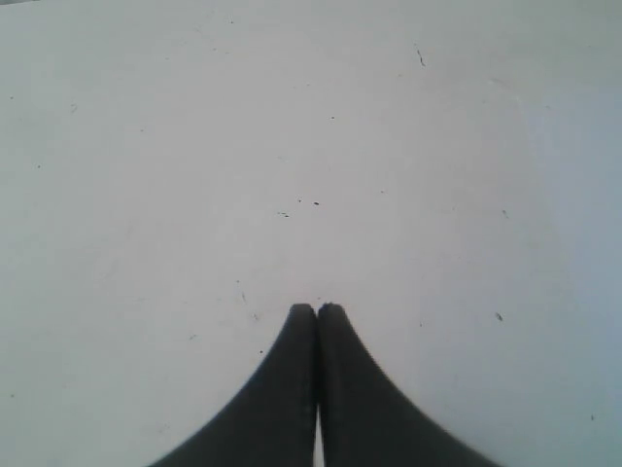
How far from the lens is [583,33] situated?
17.48 inches

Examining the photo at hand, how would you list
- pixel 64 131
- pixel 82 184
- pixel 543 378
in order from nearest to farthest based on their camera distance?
pixel 543 378 → pixel 82 184 → pixel 64 131

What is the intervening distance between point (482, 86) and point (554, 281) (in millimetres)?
200

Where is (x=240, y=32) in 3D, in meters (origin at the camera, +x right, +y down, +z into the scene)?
(-0.071, -0.185, 0.496)

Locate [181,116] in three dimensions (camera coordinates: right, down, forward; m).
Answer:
(-0.106, -0.079, 0.396)

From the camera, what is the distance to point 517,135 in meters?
0.34

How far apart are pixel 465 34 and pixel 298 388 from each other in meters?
0.45

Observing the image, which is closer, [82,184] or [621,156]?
[621,156]

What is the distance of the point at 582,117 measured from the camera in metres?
0.35

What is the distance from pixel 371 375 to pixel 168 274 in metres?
0.22

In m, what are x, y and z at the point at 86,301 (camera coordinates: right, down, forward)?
(-0.125, 0.050, 0.271)

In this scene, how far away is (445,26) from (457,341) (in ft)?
1.14

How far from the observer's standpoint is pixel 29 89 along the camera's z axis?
44.4 cm

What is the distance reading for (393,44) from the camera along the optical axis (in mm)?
453

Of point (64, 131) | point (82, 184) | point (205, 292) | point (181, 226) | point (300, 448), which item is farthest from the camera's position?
point (64, 131)

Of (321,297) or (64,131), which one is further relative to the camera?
(64,131)

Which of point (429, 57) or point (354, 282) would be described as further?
point (429, 57)

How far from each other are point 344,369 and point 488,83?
0.37 meters

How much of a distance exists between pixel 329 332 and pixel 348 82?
1.128ft

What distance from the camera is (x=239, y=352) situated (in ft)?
0.78

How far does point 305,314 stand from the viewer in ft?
0.35

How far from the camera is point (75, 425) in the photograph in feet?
0.72

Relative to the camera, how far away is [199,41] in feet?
1.60
